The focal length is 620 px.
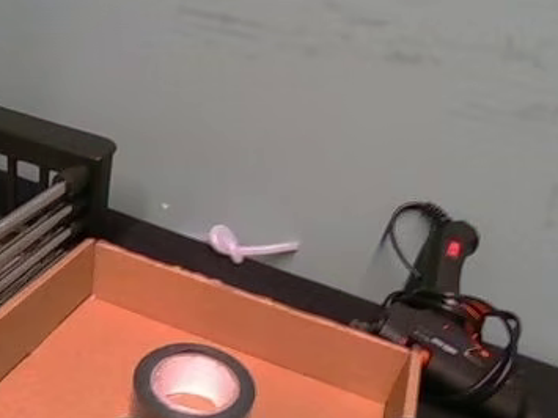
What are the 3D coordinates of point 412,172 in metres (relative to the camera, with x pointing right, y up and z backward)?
(0.086, 0.023, -0.407)

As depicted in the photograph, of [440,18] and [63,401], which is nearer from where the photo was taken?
[63,401]

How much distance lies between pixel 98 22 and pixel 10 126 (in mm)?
113

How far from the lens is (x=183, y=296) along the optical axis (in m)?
0.357

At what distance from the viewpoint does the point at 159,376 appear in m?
0.298

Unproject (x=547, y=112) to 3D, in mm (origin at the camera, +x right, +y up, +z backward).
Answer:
(155, 55, -370)

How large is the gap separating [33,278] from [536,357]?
332 millimetres

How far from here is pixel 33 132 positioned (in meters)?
0.365

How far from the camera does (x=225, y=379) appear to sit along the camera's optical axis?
305mm

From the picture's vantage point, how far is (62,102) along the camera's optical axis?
471 millimetres

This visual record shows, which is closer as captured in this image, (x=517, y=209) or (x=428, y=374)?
(x=428, y=374)

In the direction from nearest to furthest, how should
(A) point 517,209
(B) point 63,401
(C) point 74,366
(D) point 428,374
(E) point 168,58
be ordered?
(B) point 63,401
(C) point 74,366
(D) point 428,374
(A) point 517,209
(E) point 168,58

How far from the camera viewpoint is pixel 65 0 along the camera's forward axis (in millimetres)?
439

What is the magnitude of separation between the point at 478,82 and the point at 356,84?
7.2 cm

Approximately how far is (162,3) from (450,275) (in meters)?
0.255

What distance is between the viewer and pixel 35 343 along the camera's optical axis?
32.2 centimetres

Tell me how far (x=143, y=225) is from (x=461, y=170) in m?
0.232

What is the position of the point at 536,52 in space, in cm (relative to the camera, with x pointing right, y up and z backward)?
(14.4, 8.7, -36.0)

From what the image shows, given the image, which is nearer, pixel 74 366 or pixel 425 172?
pixel 74 366

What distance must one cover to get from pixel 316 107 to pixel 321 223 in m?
0.083

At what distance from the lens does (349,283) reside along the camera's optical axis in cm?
45.2

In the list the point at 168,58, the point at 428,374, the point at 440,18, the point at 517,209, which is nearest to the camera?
the point at 428,374

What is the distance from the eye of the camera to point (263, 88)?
41.8 cm
